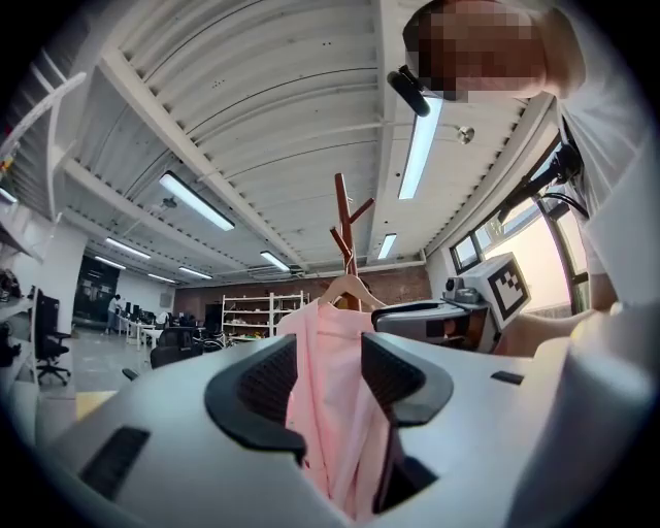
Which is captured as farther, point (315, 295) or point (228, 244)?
point (315, 295)

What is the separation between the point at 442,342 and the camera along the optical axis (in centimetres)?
13.3

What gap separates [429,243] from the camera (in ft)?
13.498

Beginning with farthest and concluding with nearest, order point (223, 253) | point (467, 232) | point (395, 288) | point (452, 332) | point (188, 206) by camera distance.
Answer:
point (395, 288) > point (223, 253) > point (467, 232) > point (188, 206) > point (452, 332)

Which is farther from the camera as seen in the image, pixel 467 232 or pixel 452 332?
pixel 467 232

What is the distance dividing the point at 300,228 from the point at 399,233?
226.3 cm

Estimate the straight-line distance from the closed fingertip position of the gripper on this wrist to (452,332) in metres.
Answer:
0.123

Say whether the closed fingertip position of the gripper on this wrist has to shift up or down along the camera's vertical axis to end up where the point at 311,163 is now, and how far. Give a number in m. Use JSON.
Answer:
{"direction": "up", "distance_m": 1.221}

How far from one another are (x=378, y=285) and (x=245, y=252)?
387.8cm

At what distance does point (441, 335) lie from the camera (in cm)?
13.2

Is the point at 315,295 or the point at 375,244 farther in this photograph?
the point at 315,295

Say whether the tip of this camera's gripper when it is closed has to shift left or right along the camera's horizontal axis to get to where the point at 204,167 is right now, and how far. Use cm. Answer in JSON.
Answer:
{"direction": "left", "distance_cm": 139.6}

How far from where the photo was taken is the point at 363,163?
1.697m

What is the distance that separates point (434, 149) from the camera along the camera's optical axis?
4.724 feet

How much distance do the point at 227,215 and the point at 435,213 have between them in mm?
3962

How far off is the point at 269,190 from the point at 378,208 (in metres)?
1.615

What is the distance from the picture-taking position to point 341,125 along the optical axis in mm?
1237

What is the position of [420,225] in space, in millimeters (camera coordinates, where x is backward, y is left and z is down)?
(-3177, -2037, -835)

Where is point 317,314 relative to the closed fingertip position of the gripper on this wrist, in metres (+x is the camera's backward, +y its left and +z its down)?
(-0.270, 0.040, 0.077)

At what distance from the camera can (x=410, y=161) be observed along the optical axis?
125.4 centimetres

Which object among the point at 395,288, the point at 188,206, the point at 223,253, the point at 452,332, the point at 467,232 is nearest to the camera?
the point at 452,332

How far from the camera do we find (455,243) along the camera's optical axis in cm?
345.9

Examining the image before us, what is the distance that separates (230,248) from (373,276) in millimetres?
4076

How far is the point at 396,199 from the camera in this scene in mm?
2363

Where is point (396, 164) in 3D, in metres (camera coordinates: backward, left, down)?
(-1.694, -0.843, -1.241)

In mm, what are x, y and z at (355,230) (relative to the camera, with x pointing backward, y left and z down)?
(-3197, -532, -668)

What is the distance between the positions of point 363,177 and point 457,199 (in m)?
1.985
